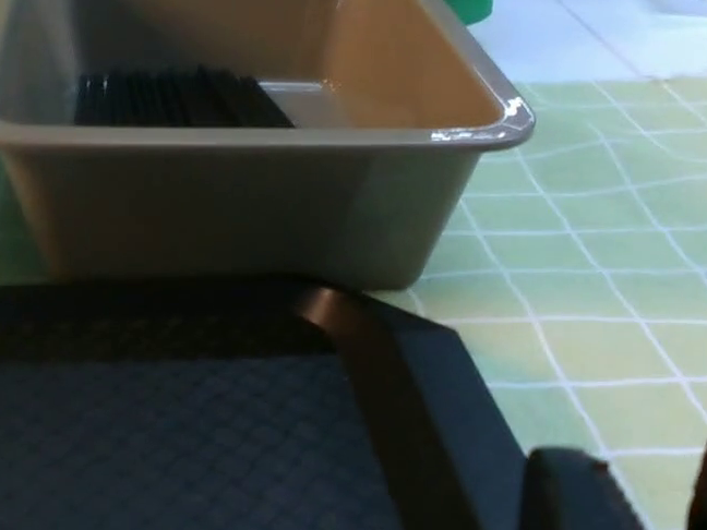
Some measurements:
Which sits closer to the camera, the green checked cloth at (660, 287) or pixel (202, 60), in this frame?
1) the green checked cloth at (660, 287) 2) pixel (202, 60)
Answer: 1
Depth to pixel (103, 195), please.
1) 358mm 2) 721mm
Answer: 1
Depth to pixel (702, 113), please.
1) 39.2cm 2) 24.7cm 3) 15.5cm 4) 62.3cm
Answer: 4
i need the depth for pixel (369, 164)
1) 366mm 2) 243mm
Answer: 1
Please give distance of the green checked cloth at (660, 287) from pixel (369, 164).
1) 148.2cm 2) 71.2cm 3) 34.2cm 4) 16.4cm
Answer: 4
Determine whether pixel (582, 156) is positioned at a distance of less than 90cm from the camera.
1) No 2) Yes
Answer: 2
